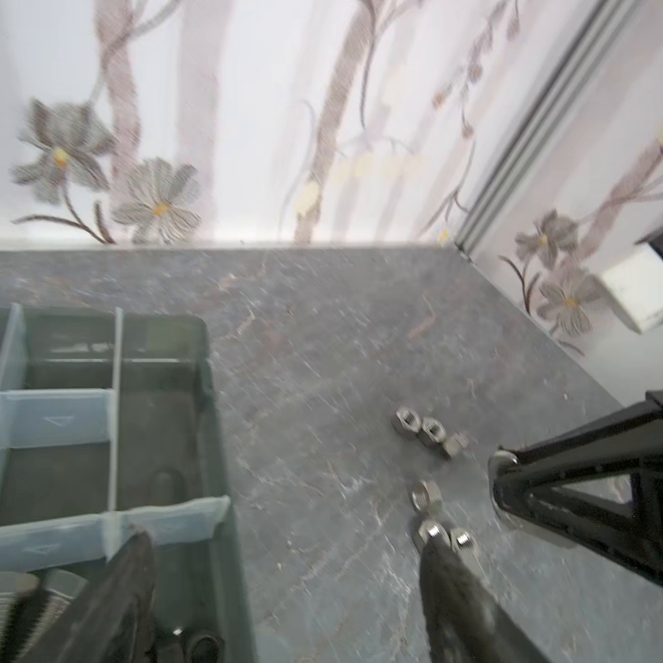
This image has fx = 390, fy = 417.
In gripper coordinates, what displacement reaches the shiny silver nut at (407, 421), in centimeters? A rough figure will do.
right 12; down 15; forward 23
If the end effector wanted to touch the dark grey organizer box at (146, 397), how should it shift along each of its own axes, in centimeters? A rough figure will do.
left 11; down 9; forward 19
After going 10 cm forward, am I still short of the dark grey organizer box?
yes
